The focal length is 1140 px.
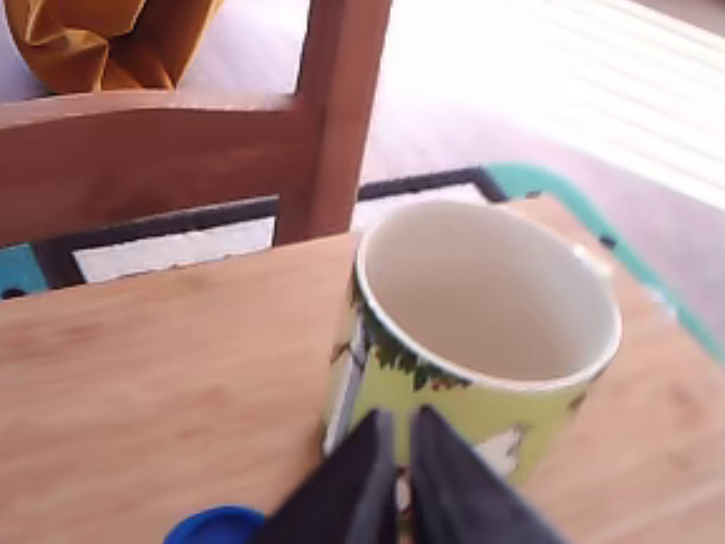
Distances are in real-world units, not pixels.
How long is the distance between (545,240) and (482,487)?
0.869 ft

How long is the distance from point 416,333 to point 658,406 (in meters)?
0.102

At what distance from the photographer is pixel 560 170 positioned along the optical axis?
1773 millimetres

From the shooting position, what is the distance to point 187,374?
15.32 inches

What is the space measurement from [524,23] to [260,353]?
1.817 meters

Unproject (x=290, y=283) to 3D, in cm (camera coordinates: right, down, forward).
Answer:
(-2.7, 0.4, 43.5)

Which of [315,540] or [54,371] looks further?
[54,371]

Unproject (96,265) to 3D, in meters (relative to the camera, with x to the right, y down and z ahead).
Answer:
(-0.304, -0.008, 1.305)

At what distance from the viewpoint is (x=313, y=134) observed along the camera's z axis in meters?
0.549

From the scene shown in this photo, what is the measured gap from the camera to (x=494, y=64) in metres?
1.967

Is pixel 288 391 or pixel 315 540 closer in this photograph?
pixel 315 540

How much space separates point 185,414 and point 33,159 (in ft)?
0.496

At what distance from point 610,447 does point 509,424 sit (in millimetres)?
103

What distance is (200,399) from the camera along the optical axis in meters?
0.383

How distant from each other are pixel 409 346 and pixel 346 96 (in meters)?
0.252

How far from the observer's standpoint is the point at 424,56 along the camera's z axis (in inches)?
75.73

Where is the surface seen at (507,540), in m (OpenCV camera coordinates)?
(0.012, 0.023, 0.099)

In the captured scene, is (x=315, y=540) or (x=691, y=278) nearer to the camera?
(x=315, y=540)

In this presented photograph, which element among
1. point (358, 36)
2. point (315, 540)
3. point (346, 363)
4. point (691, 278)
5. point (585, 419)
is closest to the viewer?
point (315, 540)

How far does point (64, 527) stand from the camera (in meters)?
0.337

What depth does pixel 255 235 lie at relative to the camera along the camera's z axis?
1.404 meters

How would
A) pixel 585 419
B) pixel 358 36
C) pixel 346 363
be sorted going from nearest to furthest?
1. pixel 346 363
2. pixel 585 419
3. pixel 358 36

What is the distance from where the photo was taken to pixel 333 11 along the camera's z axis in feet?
1.687
